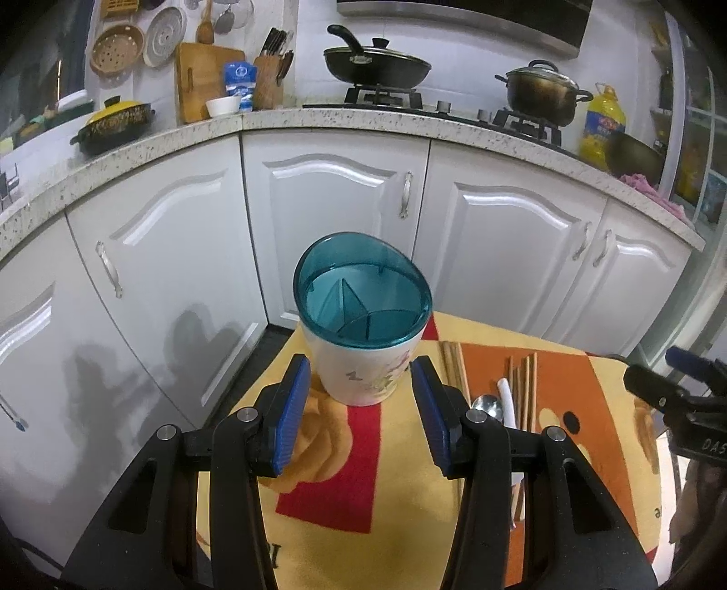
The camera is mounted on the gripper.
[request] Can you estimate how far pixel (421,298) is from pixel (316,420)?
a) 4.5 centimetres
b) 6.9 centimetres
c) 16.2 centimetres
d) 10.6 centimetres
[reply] c
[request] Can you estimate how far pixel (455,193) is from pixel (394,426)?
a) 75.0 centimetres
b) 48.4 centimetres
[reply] b
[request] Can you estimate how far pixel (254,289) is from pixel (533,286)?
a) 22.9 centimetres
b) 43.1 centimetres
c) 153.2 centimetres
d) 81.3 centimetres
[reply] d
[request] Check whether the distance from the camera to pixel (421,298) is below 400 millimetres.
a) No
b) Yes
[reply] b
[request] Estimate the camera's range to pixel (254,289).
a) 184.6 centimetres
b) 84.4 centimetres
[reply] b
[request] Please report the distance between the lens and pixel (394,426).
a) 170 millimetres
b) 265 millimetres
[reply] b
